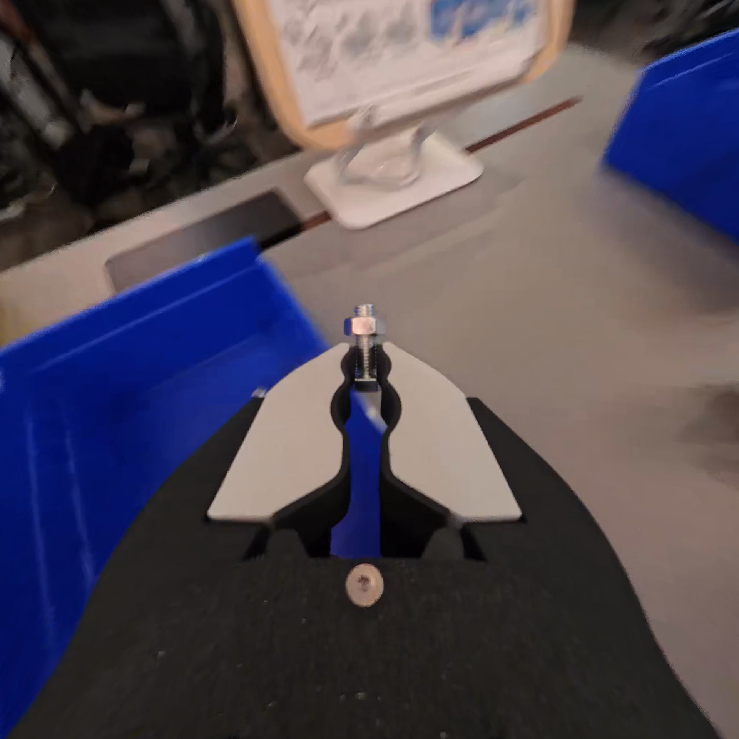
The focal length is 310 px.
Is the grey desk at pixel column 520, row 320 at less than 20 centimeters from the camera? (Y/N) N.
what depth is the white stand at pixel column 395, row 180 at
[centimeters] In camera coordinates, the white stand at pixel column 395, row 180 has a depth of 44.9 centimeters.
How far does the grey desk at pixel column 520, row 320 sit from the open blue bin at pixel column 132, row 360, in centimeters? The open blue bin at pixel column 132, row 360 and the grey desk at pixel column 520, row 320 sit about 38.9 centimeters from each other.
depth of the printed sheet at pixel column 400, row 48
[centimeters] The printed sheet at pixel column 400, row 48 has a depth from the camera of 29.0 centimeters.
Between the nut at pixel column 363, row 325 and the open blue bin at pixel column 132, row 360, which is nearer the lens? The open blue bin at pixel column 132, row 360 and the nut at pixel column 363, row 325 differ in depth, and the closer of them is the nut.
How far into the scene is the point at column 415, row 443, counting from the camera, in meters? The depth of the point at column 415, row 443 is 0.080 meters.
